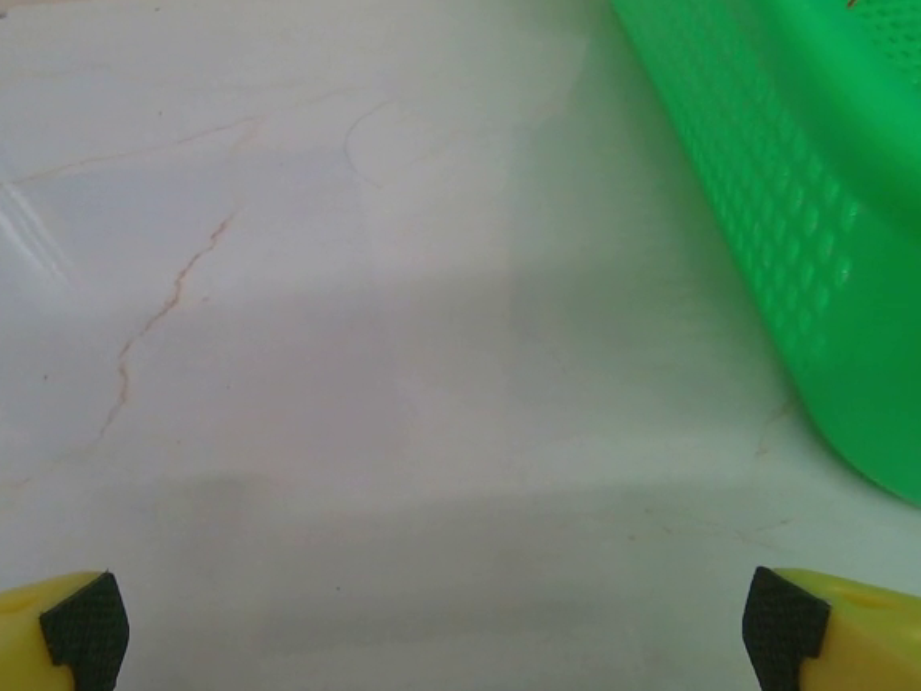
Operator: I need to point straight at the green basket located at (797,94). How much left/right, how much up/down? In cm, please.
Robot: 5.6 centimeters right, then 6.9 centimeters up
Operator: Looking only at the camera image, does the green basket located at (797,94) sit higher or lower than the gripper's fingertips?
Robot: Higher
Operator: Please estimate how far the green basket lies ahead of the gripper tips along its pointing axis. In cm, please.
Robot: Roughly 3.6 centimeters
